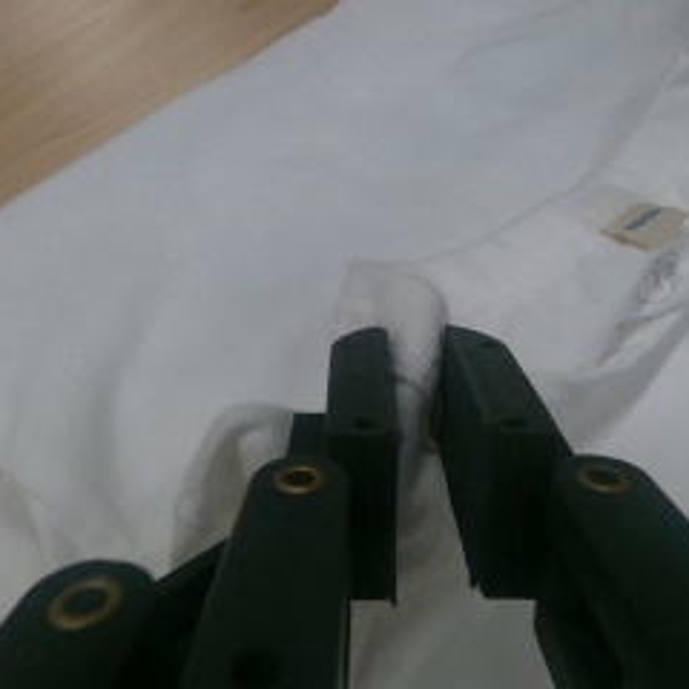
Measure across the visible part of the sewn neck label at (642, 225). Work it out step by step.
True span: about 1.3 cm
Endpoints: (613, 222), (676, 230)
Span in pixels = sqrt((676 - 613)^2 + (230 - 222)^2) = 64 px
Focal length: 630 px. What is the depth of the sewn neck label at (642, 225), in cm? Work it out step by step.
Depth = focal length * true span / span in pixels = 630 * 1.3 / 64 = 12.8 cm
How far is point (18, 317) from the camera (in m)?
0.159
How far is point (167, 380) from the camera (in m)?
0.145
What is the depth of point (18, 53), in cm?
25.2
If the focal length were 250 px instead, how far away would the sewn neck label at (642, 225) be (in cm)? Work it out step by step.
Depth = focal length * true span / span in pixels = 250 * 1.3 / 64 = 5.1 cm
